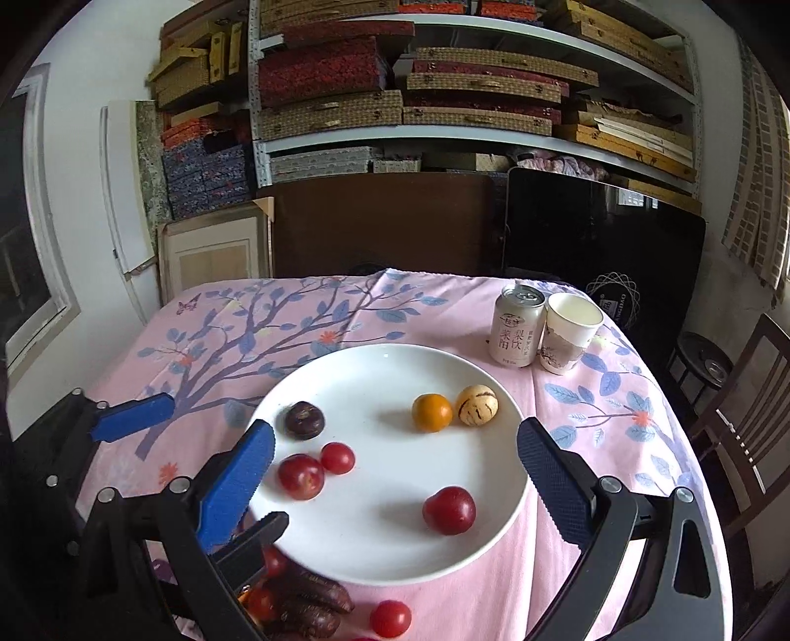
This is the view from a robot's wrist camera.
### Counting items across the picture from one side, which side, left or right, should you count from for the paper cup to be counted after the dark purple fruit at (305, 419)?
Left

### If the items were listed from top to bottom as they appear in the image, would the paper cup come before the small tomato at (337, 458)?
Yes

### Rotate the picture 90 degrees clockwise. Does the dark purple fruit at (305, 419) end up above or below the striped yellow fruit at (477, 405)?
Above

